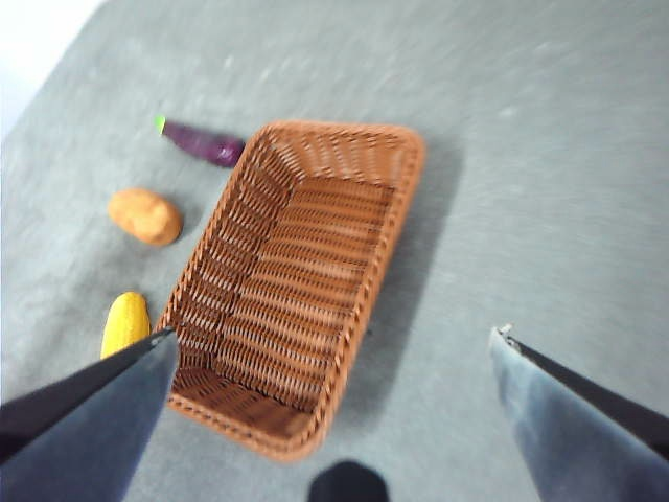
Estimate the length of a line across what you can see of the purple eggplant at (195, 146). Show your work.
True span ≈ 3.2 cm
Edge pixels: (193, 156), (200, 130)
Span in the image = sqrt((200 - 193)^2 + (156 - 130)^2) = 27 px
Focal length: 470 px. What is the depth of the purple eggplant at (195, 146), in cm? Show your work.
Distance from the camera = focal length * true span / span in the image = 470 * 3.2 / 27 = 55.7 cm
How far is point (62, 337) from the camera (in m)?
0.546
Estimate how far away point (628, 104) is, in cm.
41.6
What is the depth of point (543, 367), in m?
0.087
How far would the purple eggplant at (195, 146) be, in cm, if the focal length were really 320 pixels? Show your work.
Distance from the camera = focal length * true span / span in the image = 320 * 3.2 / 27 = 37.9 cm
